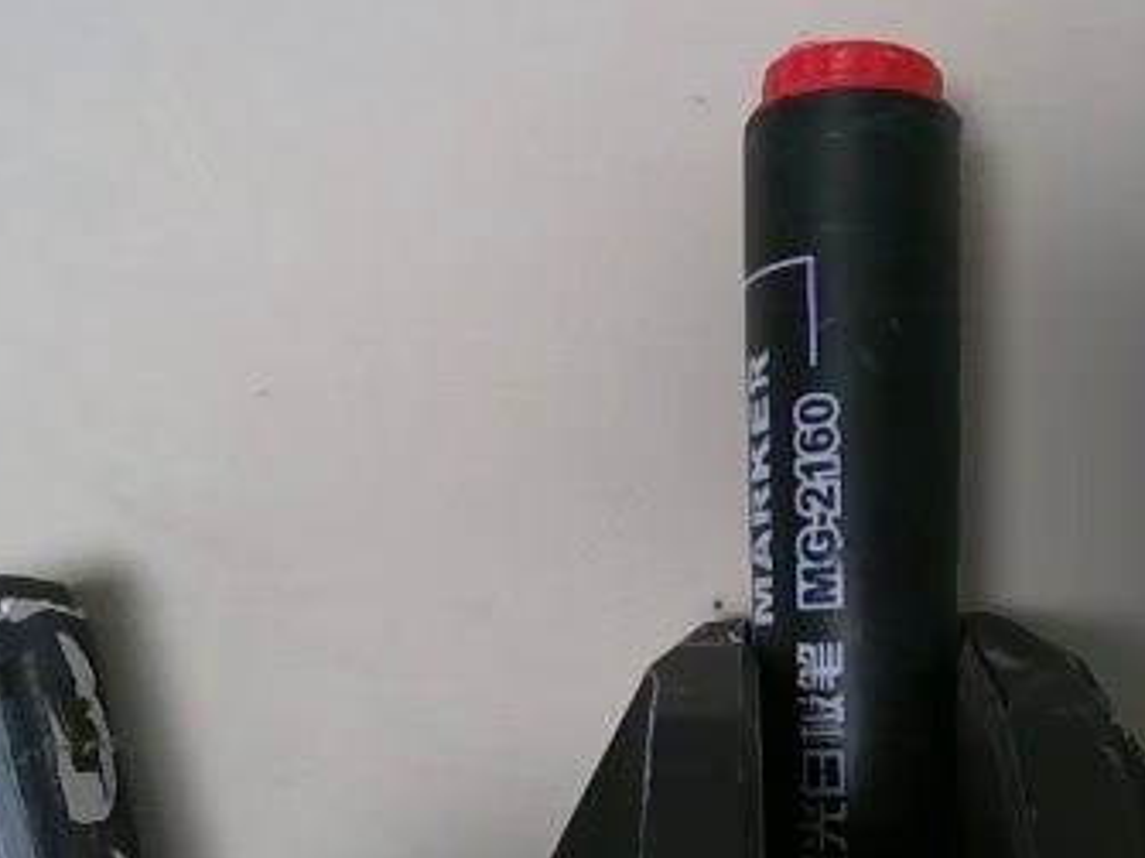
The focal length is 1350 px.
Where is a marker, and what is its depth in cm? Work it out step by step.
Pixel: (852, 145)
Opposite edges: (751, 639), (957, 638)
Apparent size = √((957 − 751)² + (639 − 638)²) = 206 px
Real size ≈ 1.7 cm
Distance = focal length × real size / apparent size = 1350 × 1.7 / 206 = 11.1 cm
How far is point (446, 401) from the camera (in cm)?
11.9
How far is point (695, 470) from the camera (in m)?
0.119
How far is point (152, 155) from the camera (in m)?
0.121
